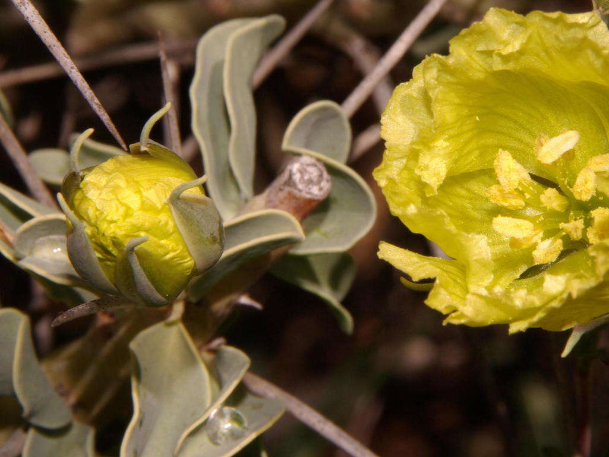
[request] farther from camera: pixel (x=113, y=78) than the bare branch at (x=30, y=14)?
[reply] yes
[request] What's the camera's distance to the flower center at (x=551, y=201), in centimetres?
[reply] 13.0
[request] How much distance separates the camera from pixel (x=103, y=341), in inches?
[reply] 5.5
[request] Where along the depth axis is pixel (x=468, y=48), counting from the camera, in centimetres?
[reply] 11.9
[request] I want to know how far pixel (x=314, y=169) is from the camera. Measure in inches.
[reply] 5.1
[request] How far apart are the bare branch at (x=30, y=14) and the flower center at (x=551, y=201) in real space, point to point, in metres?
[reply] 0.054
